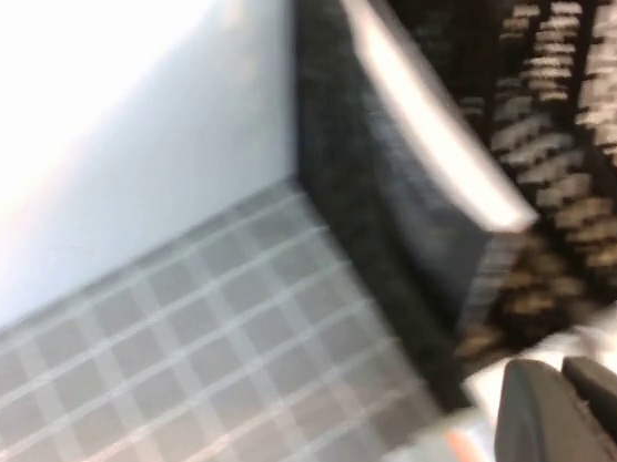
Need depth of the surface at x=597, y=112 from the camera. 705 mm.
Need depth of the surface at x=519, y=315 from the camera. 561 mm.
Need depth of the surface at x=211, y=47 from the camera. 457 mm.
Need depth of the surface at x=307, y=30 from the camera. 463 mm.
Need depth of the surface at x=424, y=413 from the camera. 547 mm.
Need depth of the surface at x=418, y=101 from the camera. 383 mm.
